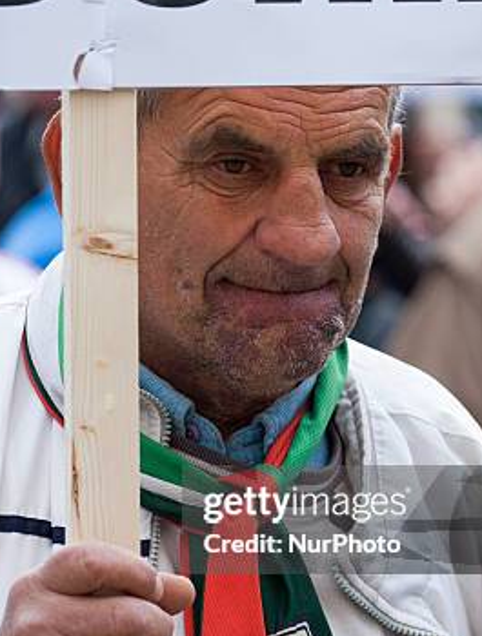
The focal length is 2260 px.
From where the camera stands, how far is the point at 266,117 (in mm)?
2357

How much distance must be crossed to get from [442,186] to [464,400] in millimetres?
1931

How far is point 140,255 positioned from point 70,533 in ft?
1.85

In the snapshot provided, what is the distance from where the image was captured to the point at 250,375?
7.83ft

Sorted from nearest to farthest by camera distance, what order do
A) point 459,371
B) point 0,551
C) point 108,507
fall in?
1. point 108,507
2. point 0,551
3. point 459,371

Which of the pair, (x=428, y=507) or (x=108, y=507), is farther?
(x=428, y=507)

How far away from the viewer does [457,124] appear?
17.3ft

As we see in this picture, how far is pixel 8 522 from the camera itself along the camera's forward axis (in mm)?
2303

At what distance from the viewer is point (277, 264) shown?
7.67 ft

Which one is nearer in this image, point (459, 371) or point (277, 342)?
point (277, 342)

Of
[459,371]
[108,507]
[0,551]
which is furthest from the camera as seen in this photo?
[459,371]

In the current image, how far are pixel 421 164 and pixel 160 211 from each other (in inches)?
110

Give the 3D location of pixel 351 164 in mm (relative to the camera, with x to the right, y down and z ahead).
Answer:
(118, -164, 2405)

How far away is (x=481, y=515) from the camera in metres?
2.52

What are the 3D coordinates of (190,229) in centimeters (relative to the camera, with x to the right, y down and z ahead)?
(-5, -9, 239)

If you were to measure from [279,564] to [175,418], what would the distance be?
7.5 inches

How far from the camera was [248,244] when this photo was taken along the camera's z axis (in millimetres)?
2354

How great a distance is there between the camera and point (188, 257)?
2391 millimetres

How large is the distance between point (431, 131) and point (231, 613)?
3.05m

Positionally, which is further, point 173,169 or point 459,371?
point 459,371

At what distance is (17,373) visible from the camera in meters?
2.42

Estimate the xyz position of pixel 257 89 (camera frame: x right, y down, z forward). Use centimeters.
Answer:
(2, -24, 236)

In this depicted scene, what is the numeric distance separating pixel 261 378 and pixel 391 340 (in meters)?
1.21
